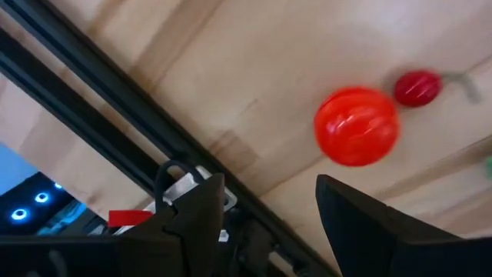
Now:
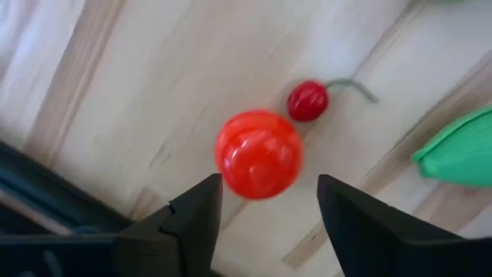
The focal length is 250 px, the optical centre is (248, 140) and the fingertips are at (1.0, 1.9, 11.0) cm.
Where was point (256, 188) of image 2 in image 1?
[350, 155]
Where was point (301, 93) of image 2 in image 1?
[416, 80]
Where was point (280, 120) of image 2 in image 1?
[386, 99]
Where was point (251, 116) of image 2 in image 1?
[360, 94]
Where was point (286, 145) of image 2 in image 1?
[388, 124]
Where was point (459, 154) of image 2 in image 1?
out of view
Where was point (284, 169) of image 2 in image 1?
[380, 144]
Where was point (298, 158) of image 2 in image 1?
[396, 137]
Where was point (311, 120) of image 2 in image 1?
[418, 106]
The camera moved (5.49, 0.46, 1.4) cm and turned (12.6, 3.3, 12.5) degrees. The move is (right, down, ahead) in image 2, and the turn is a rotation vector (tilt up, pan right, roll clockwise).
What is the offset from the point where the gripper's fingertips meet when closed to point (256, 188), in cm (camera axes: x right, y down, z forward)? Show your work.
Match in image 1: (350, 155)
Lens distortion: small
Without the rotation = (350, 155) rotated by (-12.6, -3.3, -12.5) degrees = (343, 189)
Shift in x = 343 - 256 = 87 px
Pixels from centre = 343 - 248 = 95 px
Depth = (focal length × move right - pixels from centre × move ahead) / shift = (250 × 5.49 - 95 × 1.4) / 87 = (1372.5 - 133) / 87 = 1239.5 / 87 = 14.2 cm
Right of the camera = (x - centre x) × depth / focal length = (256 - 248) × 14.2 / 250 = 0.5 cm
Down from the camera = (y - centre y) × depth / focal length = (188 - 140) × 14.2 / 250 = 2.7 cm
Offset = (right, down, depth) - fingertips = (0.5, 2.7, 14.2) - (1.0, 1.9, 11.0) = (-0.5, 0.8, 3.2) cm
Would the fingertips close on that exact spot? no
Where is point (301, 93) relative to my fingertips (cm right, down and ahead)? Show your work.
Match in image 1: (416, 80)
Lens distortion: small
Without the rotation = (416, 80) rotated by (-12.6, -3.3, -12.5) degrees = (380, 106)
Shift in x = 380 - 301 = 79 px
Pixels from centre = 380 - 248 = 132 px
Depth = (focal length × move right - pixels from centre × move ahead) / shift = (250 × 5.49 - 132 × 1.4) / 79 = (1372.5 - 184.8) / 79 = 1187.7 / 79 = 15.0 cm
Right of the camera = (x - centre x) × depth / focal length = (301 - 248) × 15.0 / 250 = 3.2 cm
Down from the camera = (y - centre y) × depth / focal length = (93 - 140) × 15.0 / 250 = -2.8 cm
Offset = (right, down, depth) - fingertips = (3.2, -2.8, 15.0) - (1.0, 1.9, 11.0) = (2.2, -4.7, 4.0) cm
Would the fingertips close on that exact spot? no
